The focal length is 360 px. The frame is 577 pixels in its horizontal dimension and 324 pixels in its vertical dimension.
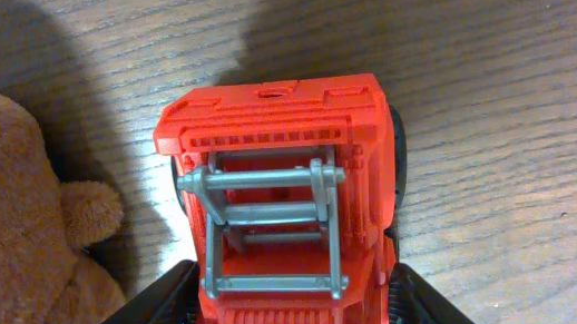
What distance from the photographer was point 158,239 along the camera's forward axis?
0.145m

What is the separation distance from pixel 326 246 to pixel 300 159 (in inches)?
0.80

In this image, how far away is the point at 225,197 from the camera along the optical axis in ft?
0.258

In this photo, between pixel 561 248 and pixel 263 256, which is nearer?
pixel 263 256

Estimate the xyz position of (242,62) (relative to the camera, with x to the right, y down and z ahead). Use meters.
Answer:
(-0.015, -0.032, 0.116)

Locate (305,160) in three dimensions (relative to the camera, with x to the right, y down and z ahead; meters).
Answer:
(0.004, 0.000, 0.078)

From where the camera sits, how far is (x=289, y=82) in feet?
0.302

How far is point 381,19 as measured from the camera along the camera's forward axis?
10.8 cm

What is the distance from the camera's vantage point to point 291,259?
0.264ft

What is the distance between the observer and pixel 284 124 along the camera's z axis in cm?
7.4

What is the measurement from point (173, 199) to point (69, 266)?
40mm

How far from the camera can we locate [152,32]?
4.54 inches

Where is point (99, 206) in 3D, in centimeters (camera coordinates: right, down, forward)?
(-6.9, 1.6, 13.1)

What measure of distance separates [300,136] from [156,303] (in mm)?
43

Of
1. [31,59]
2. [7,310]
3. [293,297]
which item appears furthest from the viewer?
[31,59]

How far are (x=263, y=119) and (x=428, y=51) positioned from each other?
64 mm

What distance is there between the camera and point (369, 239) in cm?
8.1

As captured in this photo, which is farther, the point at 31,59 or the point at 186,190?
the point at 31,59

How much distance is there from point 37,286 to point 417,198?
0.409 feet

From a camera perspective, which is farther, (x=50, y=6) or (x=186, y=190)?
(x=50, y=6)

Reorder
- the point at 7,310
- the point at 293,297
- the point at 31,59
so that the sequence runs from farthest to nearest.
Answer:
the point at 31,59 > the point at 7,310 > the point at 293,297

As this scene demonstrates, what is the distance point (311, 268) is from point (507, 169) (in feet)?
0.276

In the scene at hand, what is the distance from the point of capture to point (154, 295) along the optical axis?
0.235 ft
